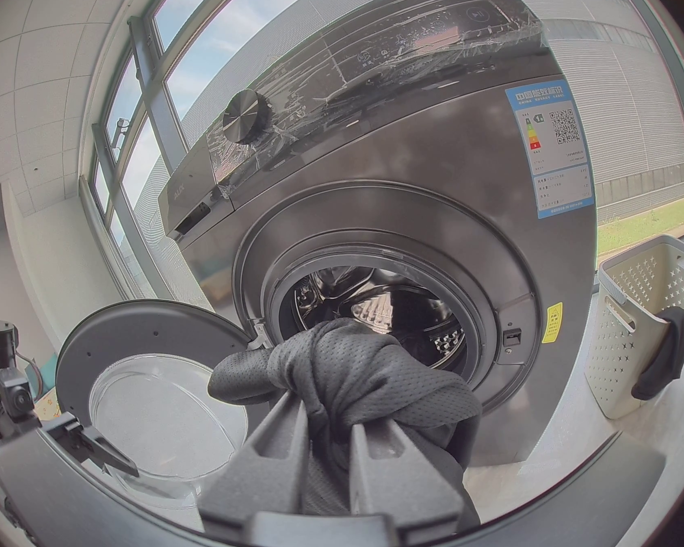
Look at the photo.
What's the depth of point (313, 98) in this frame in cm?

The depth of point (313, 98) is 15.2 cm.

Estimate the true distance between point (150, 143) and point (208, 330). Measure in cm.

The estimated distance from point (208, 330) to point (150, 143) is 195.1 cm.

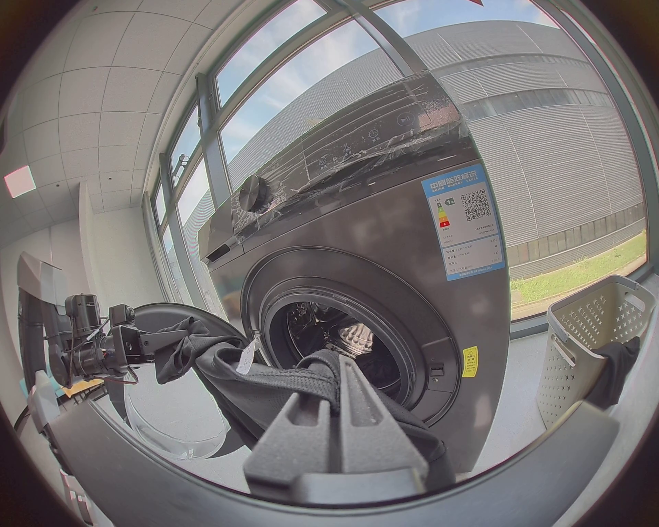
What's the depth of point (418, 413) in this frame in cm?

The depth of point (418, 413) is 24.2 cm.

Estimate the true distance between point (347, 330) and point (418, 413). Measure in cm.

The estimated distance from point (418, 413) to point (347, 330) is 41.2 cm.

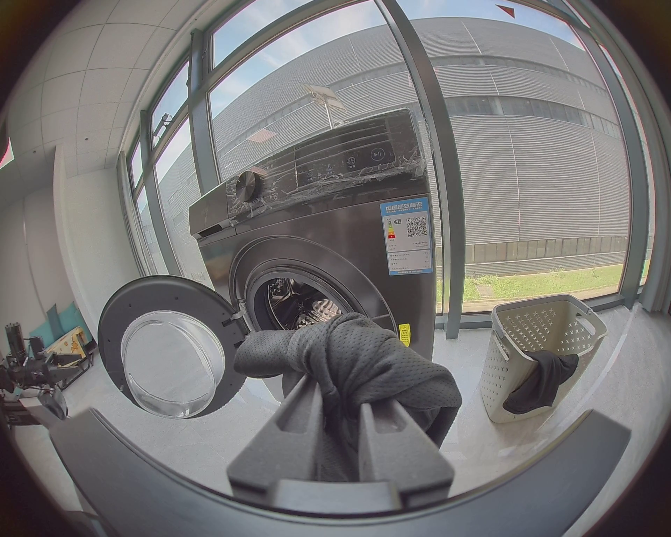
What's the depth of point (238, 235) in this frame in cm?

The depth of point (238, 235) is 36.9 cm.

Estimate the true distance between point (424, 184) and point (260, 201). Measure in cm.

The estimated distance from point (260, 201) to point (424, 184) is 27.3 cm.

